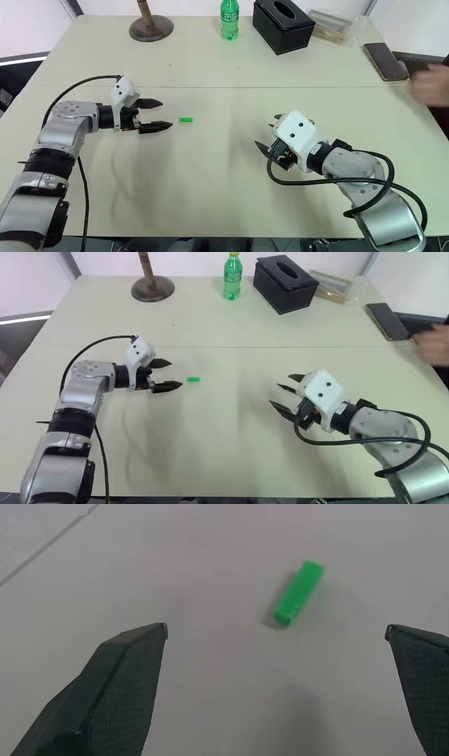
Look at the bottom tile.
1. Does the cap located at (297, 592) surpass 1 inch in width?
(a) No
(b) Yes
a
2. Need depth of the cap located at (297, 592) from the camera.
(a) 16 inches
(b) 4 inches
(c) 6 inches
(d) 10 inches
c
